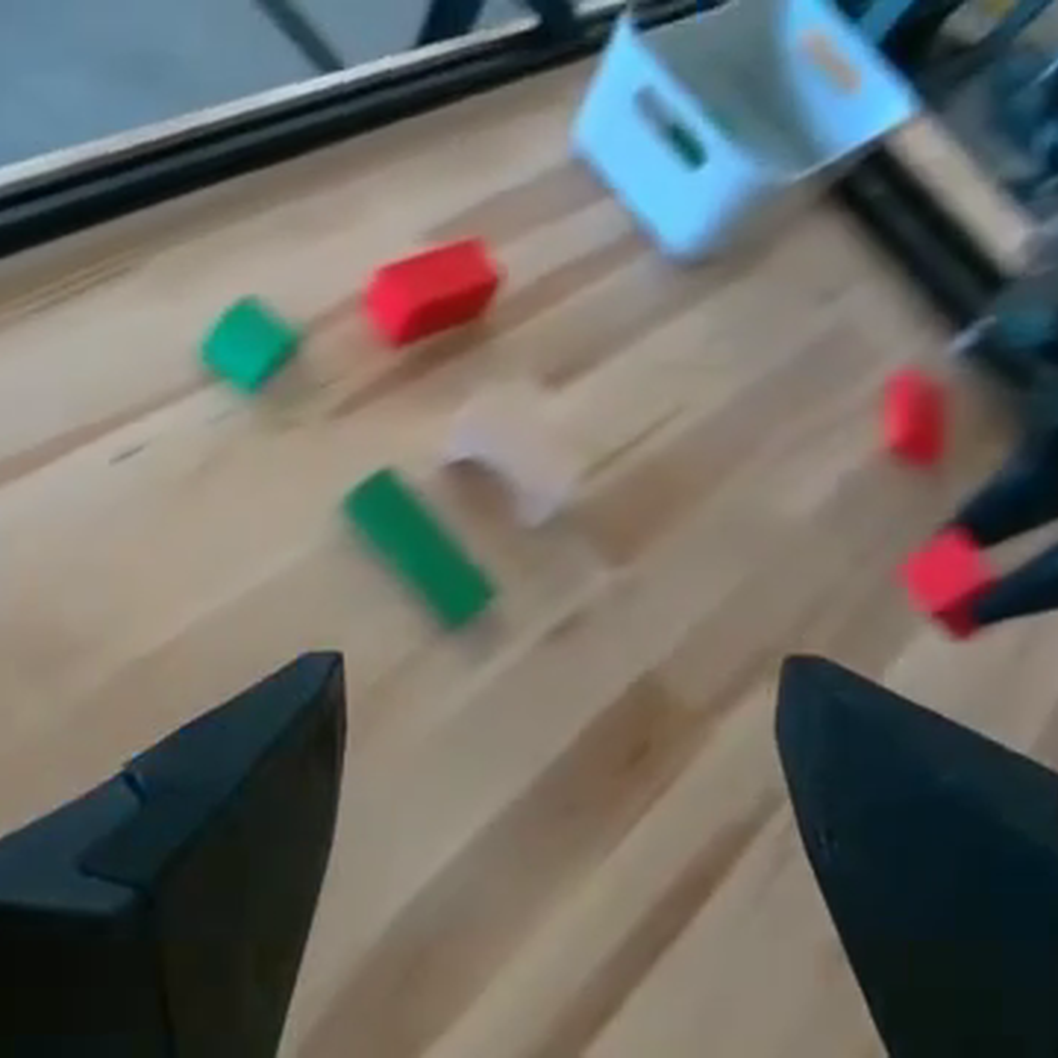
Determine whether the cube seen at (254, 342) is narrower than 0.87 inches. Answer yes or no. No
Which of the cube seen at (254, 342) and the white bin seen at (742, 101) is at the front, depth-wise? The cube
